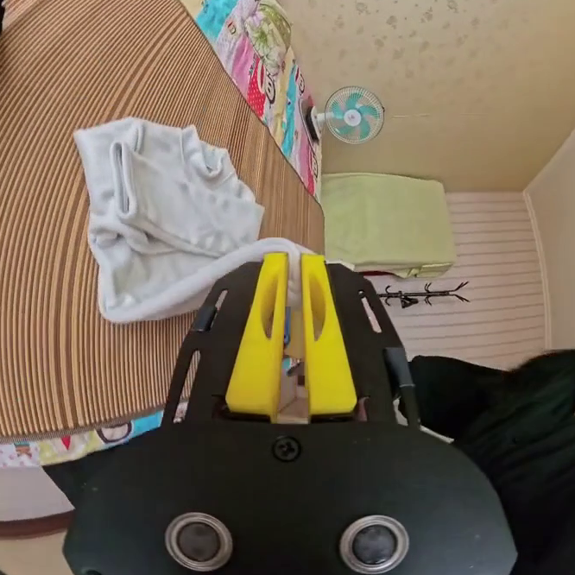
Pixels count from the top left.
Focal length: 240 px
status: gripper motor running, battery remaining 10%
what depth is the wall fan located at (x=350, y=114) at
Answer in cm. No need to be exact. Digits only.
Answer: 120
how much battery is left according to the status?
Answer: 10%
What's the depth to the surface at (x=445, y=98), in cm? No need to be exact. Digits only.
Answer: 109
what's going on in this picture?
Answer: a black gripper with yellow fingers is at the edge of a pale, crumpled piece of clothing on a brown striped mat, with a fan, a green-covered object and a black rack in the room behind.
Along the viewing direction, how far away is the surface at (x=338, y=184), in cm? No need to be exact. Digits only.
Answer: 221
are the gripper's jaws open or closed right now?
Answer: nearly closed
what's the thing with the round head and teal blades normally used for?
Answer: it's used to blow air around and keep people cool.
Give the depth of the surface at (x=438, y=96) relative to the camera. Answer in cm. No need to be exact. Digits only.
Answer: 109
